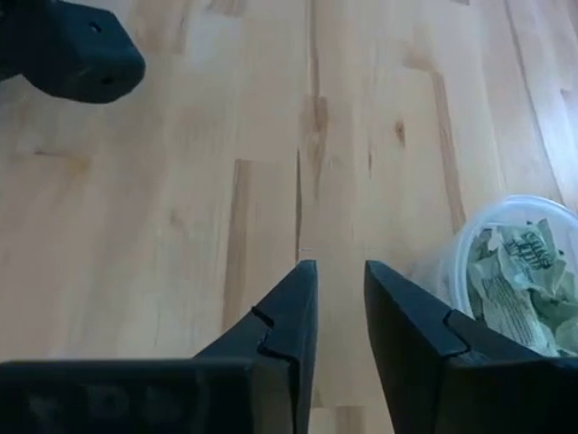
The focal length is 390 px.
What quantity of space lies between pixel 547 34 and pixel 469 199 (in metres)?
0.241

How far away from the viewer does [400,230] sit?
27.8cm

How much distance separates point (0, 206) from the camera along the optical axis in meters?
0.232

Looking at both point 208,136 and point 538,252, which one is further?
point 208,136

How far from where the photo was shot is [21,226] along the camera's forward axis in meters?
0.230

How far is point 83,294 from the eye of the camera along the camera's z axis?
224mm

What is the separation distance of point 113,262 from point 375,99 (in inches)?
8.90

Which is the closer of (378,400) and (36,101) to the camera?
(378,400)

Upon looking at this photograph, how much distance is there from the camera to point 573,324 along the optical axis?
0.178 m

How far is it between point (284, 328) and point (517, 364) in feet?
0.123

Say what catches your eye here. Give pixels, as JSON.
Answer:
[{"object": "clear cup", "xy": [537, 283]}]

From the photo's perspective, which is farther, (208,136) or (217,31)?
(217,31)

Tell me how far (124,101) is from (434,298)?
255mm

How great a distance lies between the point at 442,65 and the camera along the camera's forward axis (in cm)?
34.6

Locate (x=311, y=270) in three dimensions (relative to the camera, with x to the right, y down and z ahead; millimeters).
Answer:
(6, 14, 100)

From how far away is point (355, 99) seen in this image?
0.311m

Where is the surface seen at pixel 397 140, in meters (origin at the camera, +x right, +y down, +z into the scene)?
(0.087, -0.061, 0.306)

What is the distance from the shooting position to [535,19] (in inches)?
15.71
